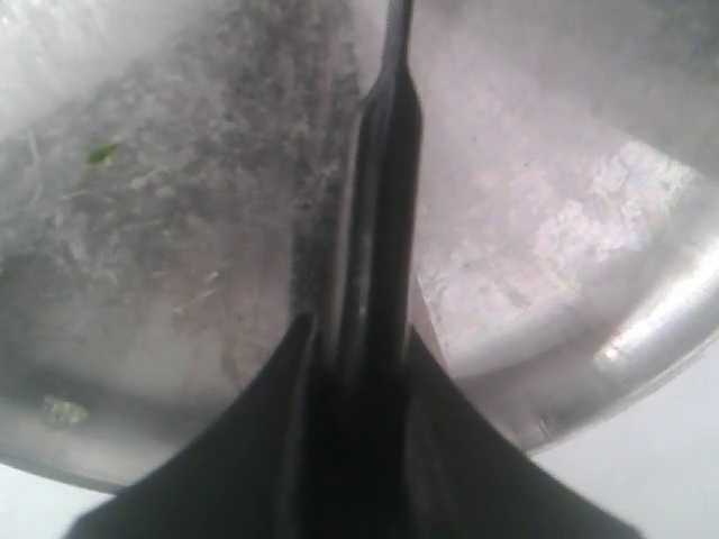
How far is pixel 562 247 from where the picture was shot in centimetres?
14.2

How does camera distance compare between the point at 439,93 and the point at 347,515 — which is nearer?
the point at 347,515

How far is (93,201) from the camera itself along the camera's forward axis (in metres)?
0.12

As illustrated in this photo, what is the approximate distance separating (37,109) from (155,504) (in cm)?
8.7

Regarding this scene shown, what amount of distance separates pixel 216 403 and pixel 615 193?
11.5cm

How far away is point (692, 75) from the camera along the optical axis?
129 millimetres

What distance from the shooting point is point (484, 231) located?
0.14 metres

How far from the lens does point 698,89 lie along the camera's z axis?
0.13 meters

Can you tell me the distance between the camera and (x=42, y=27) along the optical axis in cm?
10.7

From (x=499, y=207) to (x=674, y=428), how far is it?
102 mm

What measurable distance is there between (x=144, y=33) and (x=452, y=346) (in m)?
0.10

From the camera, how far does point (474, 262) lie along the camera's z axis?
141 mm

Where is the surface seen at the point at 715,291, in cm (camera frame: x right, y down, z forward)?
(9.7, 1.2, 15.2)

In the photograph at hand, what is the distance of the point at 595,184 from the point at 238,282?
0.09 meters

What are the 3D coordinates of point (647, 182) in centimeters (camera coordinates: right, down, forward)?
(7.1, -1.6, 13.8)

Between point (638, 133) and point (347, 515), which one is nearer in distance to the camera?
point (347, 515)

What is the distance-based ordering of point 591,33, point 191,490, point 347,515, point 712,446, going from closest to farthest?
point 191,490 → point 347,515 → point 591,33 → point 712,446

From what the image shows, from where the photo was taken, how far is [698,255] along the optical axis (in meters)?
0.15

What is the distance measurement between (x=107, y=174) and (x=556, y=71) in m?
0.10

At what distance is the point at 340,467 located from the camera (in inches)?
3.92

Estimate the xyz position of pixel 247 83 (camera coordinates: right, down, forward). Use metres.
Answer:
(-0.023, -0.034, 0.116)

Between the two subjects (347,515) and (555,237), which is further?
(555,237)

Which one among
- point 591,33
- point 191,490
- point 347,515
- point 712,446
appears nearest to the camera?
point 191,490
